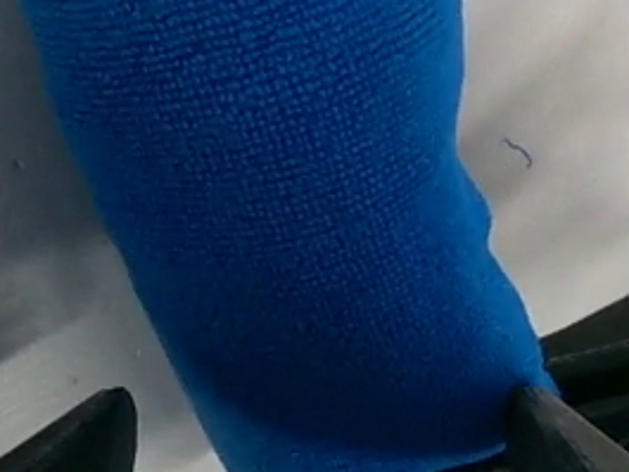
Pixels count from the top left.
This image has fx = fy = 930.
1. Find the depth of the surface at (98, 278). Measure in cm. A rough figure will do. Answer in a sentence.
Looking through the camera, the surface at (98, 278) is about 17 cm away.
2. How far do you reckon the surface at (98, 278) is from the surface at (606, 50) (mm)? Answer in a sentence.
The surface at (98, 278) and the surface at (606, 50) are 175 mm apart.
